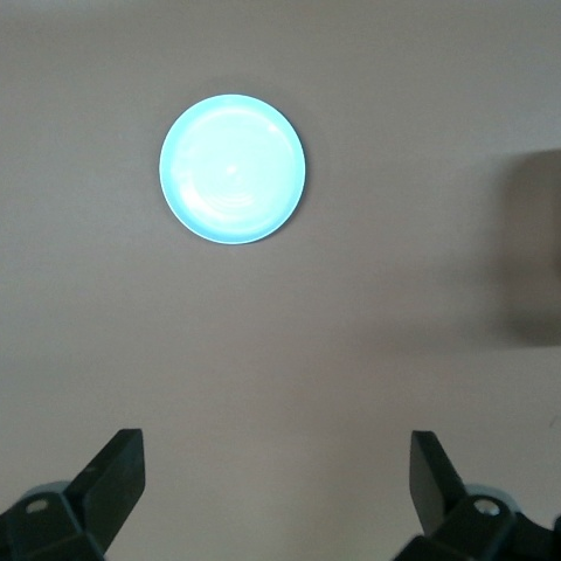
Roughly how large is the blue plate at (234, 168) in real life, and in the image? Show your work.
Actual span ≈ 18.5 cm
Edges: (232, 95), (232, 243)
Span in the image = 243 - 95 = 148 px
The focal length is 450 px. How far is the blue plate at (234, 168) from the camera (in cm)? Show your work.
Depth = focal length · actual span / span in the image = 450 · 18.5 / 148 = 56.2 cm
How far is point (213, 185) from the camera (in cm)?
58.7
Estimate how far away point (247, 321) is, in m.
0.615
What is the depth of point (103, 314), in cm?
61.8
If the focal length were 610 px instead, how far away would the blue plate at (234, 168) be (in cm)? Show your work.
Depth = focal length · actual span / span in the image = 610 · 18.5 / 148 = 76.2 cm
